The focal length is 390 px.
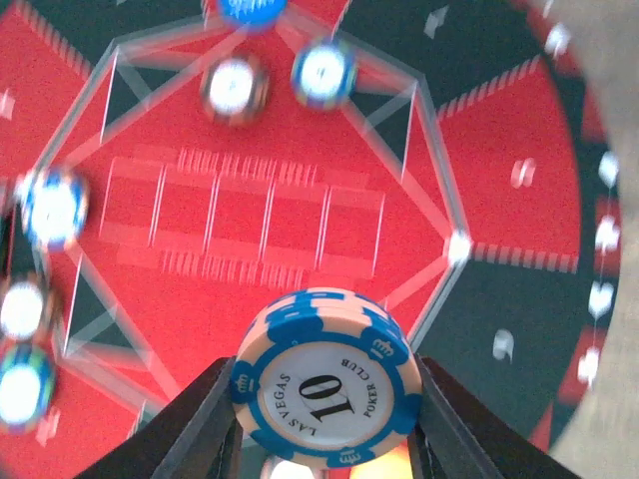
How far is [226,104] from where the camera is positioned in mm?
242

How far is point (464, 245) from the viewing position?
24.8 cm

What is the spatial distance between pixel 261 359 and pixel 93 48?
0.281 meters

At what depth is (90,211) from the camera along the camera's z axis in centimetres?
25.9

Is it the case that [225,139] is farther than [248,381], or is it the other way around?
[225,139]

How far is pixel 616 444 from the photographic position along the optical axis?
0.240 meters

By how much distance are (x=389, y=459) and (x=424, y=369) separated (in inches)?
7.58

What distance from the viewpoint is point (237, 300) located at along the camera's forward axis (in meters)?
0.252

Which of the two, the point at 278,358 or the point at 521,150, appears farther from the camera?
the point at 521,150

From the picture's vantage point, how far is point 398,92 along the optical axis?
0.837 ft

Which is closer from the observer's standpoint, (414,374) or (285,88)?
(414,374)

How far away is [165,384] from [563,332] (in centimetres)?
25.6

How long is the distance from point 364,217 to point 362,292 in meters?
0.049

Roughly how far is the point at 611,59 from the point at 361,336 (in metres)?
0.287

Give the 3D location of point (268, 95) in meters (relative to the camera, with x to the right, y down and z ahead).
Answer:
(-0.033, -0.096, 0.258)

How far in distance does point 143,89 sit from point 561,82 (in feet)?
0.911

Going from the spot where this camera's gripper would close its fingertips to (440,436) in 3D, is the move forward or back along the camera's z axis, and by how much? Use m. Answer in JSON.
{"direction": "back", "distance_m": 0.028}

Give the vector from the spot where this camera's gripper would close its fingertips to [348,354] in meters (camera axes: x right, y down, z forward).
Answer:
(0.005, -0.010, -0.014)

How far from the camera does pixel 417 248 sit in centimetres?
24.9

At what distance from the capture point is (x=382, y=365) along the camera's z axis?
0.081 meters

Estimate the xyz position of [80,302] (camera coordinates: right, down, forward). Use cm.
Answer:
(-15.7, 4.2, 25.6)

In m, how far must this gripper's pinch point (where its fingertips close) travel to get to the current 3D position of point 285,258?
0.160

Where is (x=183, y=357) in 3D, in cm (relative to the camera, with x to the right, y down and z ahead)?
(-8.7, 7.7, 25.2)

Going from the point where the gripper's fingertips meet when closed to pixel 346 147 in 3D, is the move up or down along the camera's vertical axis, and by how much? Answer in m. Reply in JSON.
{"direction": "up", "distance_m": 0.095}

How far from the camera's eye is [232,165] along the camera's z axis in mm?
257
